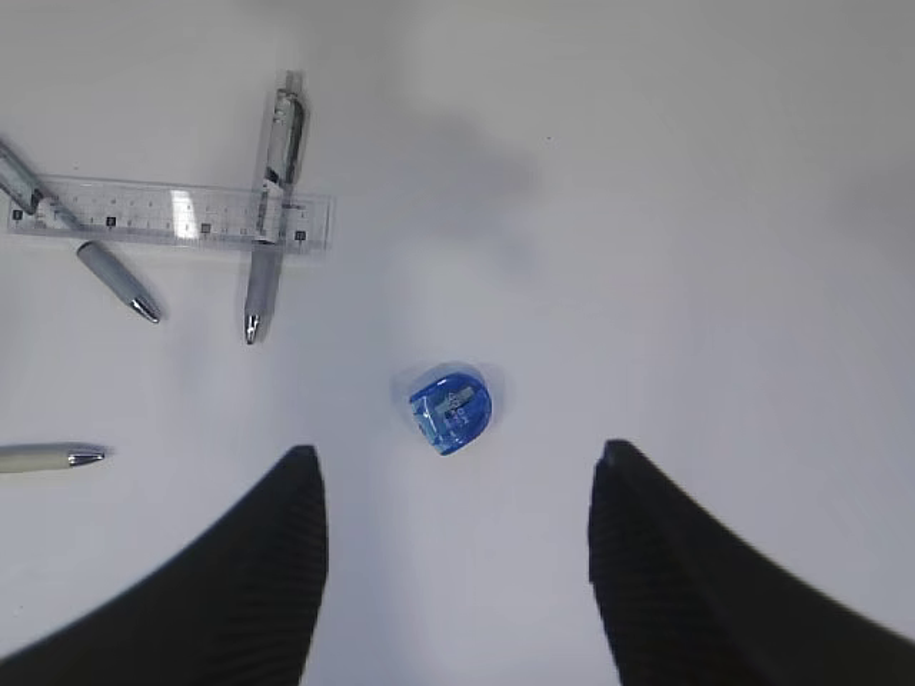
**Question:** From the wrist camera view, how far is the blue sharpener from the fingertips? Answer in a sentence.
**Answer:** From the end effector fingertips to the blue sharpener it is 24 centimetres.

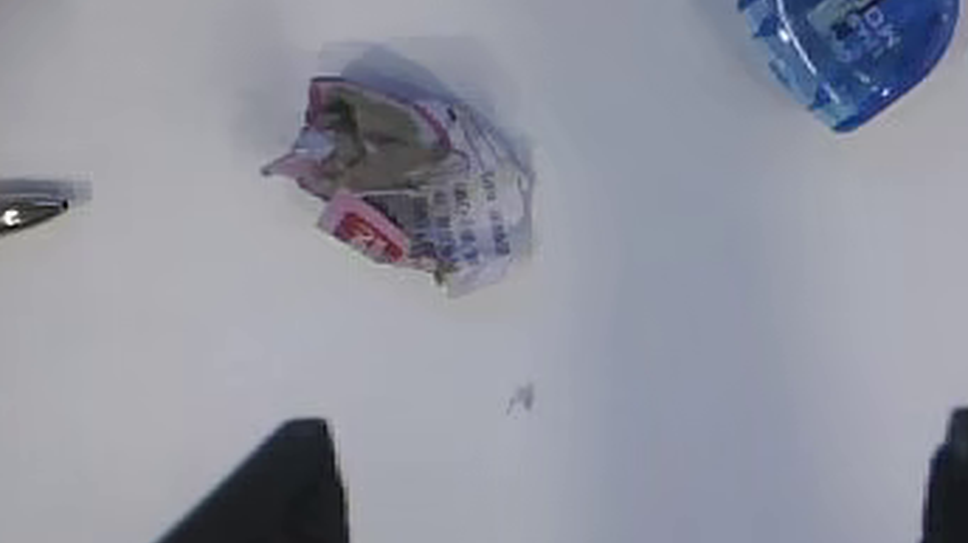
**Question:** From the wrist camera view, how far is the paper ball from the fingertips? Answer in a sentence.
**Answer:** From the end effector fingertips to the paper ball it is 18 centimetres.

